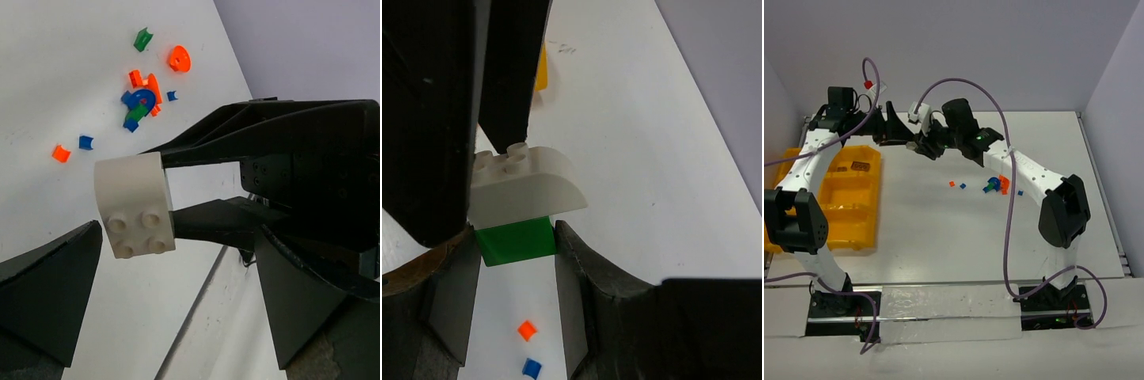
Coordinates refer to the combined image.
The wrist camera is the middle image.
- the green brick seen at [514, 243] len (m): 0.031
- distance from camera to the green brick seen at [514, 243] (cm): 13.1
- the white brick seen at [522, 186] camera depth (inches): 4.6
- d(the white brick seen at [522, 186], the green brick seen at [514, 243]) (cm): 2.8
